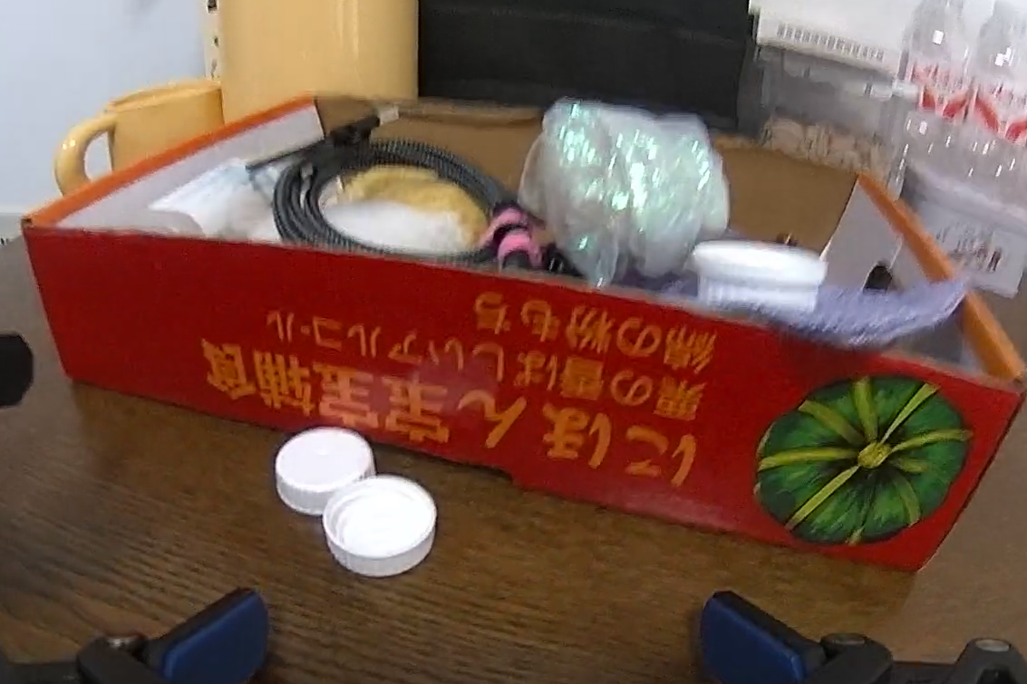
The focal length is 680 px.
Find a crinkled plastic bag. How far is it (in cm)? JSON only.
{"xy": [629, 190], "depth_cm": 18.9}
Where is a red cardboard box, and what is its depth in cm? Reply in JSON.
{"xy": [614, 399], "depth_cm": 16.9}
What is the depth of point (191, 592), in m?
0.163
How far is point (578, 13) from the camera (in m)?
0.416
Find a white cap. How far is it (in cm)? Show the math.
Location: (316, 464)
Edge pixels: (280, 497), (359, 435)
Size in pixels = sqrt((359 - 280)^2 + (497 - 435)^2) = 100 px
Actual size: about 3.0 cm
Distance from the camera = focal length * actual size / size in pixels = 680 * 3.0 / 100 = 20.4 cm
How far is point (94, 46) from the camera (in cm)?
67.7
